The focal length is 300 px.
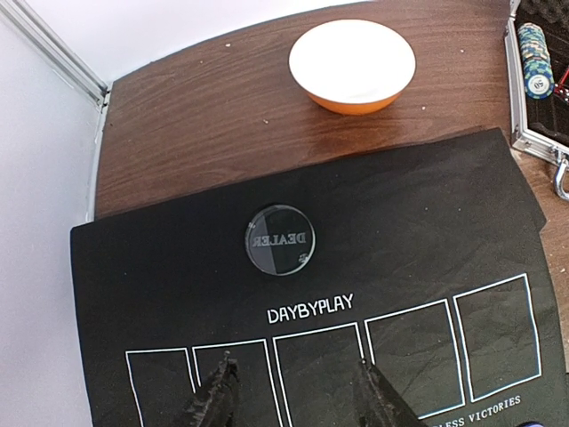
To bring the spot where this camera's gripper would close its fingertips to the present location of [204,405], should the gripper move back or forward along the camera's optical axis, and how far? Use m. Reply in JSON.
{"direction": "back", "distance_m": 0.029}

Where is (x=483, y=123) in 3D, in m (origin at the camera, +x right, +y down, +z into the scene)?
(0.200, -0.105, 0.261)

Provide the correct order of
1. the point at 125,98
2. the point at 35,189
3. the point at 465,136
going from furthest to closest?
the point at 125,98
the point at 35,189
the point at 465,136

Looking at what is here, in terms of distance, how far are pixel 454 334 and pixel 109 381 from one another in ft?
1.096

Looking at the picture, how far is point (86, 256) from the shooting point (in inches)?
11.12

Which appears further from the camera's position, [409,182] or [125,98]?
[125,98]

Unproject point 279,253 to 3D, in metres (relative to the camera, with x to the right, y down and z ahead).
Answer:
(-0.011, 0.027, 0.252)

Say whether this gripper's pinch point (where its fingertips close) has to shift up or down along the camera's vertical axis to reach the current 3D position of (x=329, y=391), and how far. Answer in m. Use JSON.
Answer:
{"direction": "down", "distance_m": 0.085}

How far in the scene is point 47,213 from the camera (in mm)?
286

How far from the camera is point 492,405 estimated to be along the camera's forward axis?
18.2 centimetres

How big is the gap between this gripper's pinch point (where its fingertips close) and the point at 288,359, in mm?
149

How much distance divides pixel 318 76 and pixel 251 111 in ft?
0.275

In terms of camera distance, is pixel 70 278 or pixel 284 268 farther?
pixel 70 278

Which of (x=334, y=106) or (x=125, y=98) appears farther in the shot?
(x=125, y=98)

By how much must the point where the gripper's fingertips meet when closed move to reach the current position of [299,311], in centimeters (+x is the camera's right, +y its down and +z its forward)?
(0.4, 2.1, 14.6)

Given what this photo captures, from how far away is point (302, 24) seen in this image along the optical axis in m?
0.344

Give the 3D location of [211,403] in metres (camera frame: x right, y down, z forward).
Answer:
(-0.021, 0.047, 0.066)

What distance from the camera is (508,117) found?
0.842 feet

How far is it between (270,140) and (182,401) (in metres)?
0.269

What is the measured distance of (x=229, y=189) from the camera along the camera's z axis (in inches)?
10.92

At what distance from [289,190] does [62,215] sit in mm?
301

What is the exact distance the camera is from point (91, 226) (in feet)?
0.957

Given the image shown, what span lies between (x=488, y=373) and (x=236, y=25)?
0.505 m

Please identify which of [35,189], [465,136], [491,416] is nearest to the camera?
[491,416]

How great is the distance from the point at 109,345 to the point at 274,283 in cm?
19.1

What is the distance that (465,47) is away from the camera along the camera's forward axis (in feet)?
0.959

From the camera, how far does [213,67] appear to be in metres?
0.346
